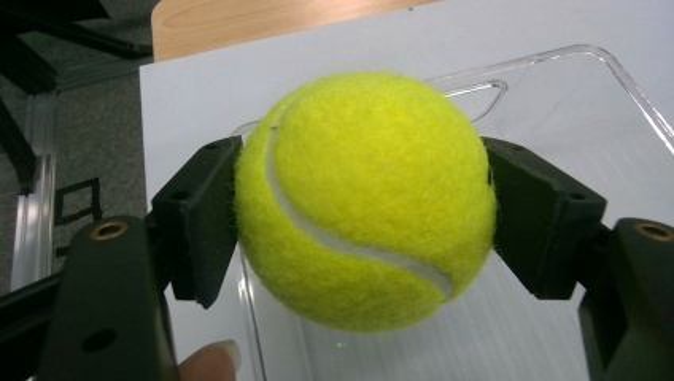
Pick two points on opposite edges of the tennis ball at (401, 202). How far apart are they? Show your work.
Real span ≈ 6.9 cm
Edge pixels: (236, 202), (495, 202)
Apparent span = 495 - 236 = 259 px
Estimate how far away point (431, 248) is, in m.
0.079
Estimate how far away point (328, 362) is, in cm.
16.4
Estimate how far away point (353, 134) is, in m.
0.081
